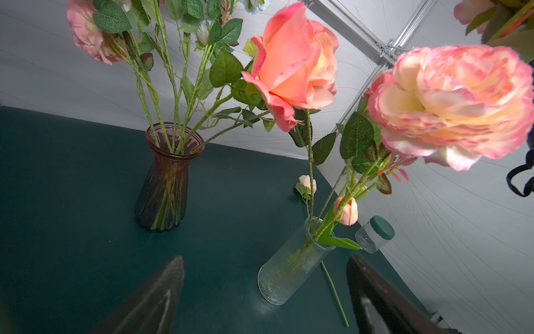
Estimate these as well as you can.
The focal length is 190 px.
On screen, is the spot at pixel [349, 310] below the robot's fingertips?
Yes
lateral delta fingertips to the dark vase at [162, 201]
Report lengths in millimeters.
Left 208 millimeters
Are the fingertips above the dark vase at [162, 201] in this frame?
No
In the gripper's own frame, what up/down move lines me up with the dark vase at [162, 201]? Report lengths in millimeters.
Down 151 millimeters
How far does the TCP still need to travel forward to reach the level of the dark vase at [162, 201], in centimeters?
24.3 centimeters
